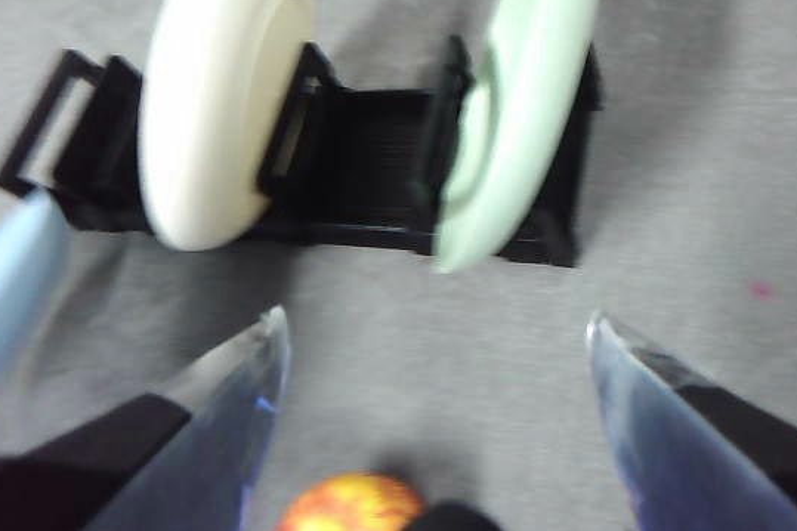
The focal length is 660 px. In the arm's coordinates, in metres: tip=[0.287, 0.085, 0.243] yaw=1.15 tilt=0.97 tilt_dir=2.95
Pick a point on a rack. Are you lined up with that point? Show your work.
Rack: at (363, 169)
Going straight down, the gripper lands at: (586, 506)
Gap right in the picture ~ -0.126 m
Gap up in the picture ~ 0.212 m
Picture right, in the arm's axes = (cos(yaw), sin(yaw)) = (cos(1.15), sin(1.15)) = (0.408, 0.913)
Picture up, in the arm's axes = (-sin(yaw), cos(yaw)) = (-0.913, 0.408)
Move = gap right * picture right + gap up * picture up = -0.126 * (0.408, 0.913) + 0.212 * (-0.913, 0.408) = (-0.245, -0.029) m
Goal = tip + move = (0.287, 0.085) + (-0.245, -0.029) = (0.042, 0.056) m
Length of the move = sqrt((-0.245)**2 + (-0.029)**2) = 0.247 m
Lined up (within 0.02 m)? 0.247 >= 0.02, so no
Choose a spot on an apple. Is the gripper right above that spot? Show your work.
Apple: at (343, 516)
Going straight down, the gripper lands at: (586, 506)
Gap right in the picture ~ -0.098 m
Gap up in the picture ~ -0.009 m
Picture right, in the arm's axes = (cos(yaw), sin(yaw)) = (cos(1.15), sin(1.15)) = (0.408, 0.913)
Picture up, in the arm's axes = (-sin(yaw), cos(yaw)) = (-0.913, 0.408)
Move = gap right * picture right + gap up * picture up = -0.098 * (0.408, 0.913) + (-0.009) * (-0.913, 0.408) = (-0.032, -0.093) m
Goal = tip + move = (0.287, 0.085) + (-0.032, -0.093) = (0.255, -0.008) m
Length of the move = sqrt((-0.032)**2 + (-0.093)**2) = 0.098 m
Lined up (within 0.02 m)? 0.098 >= 0.02, so no
